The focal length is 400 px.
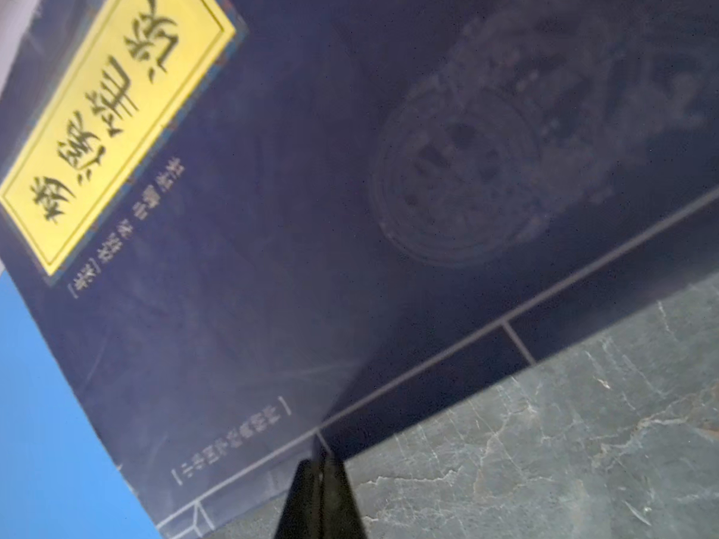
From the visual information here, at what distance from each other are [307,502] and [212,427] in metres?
0.042

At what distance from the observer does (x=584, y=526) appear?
21.9 cm

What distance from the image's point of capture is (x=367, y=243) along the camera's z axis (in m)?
0.089

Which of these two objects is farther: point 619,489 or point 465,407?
point 465,407

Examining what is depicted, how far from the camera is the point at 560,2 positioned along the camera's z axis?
7.2 centimetres

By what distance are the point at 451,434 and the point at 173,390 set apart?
0.619 ft

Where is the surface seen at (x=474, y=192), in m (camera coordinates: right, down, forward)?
(0.022, -0.014, 0.082)

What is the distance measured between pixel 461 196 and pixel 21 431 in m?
0.294

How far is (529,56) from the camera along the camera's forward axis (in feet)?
0.245

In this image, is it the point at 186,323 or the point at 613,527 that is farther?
the point at 613,527

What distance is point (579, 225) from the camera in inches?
3.07

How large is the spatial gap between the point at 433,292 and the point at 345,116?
1.57 inches

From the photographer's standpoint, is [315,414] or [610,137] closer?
[610,137]

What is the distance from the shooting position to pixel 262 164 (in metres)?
0.092

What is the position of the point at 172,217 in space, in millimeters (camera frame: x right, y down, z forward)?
(-50, -13, 101)

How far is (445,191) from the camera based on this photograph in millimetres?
83

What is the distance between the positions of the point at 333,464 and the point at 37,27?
0.136 meters

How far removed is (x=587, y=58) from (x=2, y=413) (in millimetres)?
348

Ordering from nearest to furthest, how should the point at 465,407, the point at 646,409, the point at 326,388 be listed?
the point at 326,388, the point at 646,409, the point at 465,407

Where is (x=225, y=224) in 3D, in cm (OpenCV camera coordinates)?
(-3.4, -1.1, 9.7)

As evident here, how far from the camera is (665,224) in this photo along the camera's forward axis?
0.075 meters

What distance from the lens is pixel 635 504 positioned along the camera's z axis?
0.209 m

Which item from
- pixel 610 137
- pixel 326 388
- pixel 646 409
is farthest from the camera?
pixel 646 409
